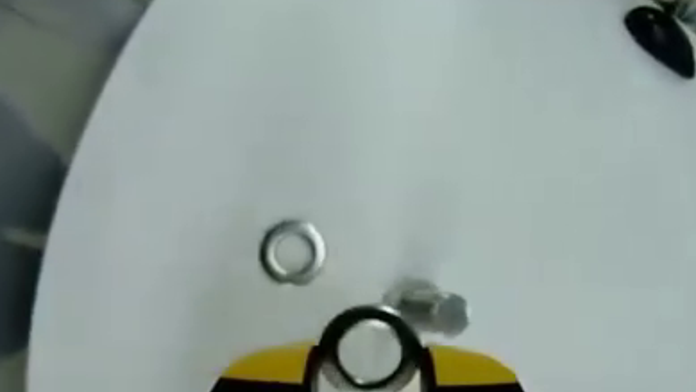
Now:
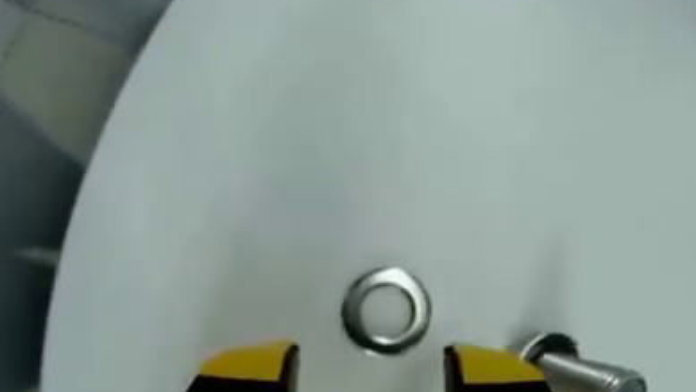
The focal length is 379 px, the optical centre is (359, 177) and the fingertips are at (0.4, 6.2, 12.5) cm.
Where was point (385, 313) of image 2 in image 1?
[292, 254]
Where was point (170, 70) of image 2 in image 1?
[140, 74]
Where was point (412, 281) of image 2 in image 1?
[317, 233]
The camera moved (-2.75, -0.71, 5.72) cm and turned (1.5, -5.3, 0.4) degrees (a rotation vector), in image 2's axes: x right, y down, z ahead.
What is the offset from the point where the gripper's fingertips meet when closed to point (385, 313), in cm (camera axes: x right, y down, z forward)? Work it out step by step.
In image 1: (292, 254)
Lens distortion: small
Corrected for the turn = (292, 254) rotated by (-1.5, 5.3, -0.4) degrees = (328, 264)
Shift in x = 328 - 385 = -57 px
Pixels from centre = 328 - 359 = -31 px
Depth = (focal length · move right - pixels from centre · move ahead) / shift = (379 · (-2.75) - (-31) · 5.72) / (-57) = (-1042.25 - (-177.32)) / (-57) = -864.93 / (-57) = 15.2 cm
Right of the camera ≈ 1.1 cm
Down from the camera ≈ 5.7 cm
From the fingertips = (right, down, depth) - fingertips = (1.1, 5.7, 15.2) - (0.4, 6.2, 12.5) = (0.7, -0.5, 2.7) cm
Between the fingers? no
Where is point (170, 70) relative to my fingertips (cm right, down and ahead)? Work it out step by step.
In image 1: (140, 74)
Lens distortion: too large to triangulate
Depth ≈ 17.6 cm
Right of the camera ≈ -9.9 cm
Down from the camera ≈ -5.6 cm
From the fingertips = (right, down, depth) - fingertips = (-9.9, -5.6, 17.6) - (0.4, 6.2, 12.5) = (-10.3, -11.8, 5.1) cm
Between the fingers? no
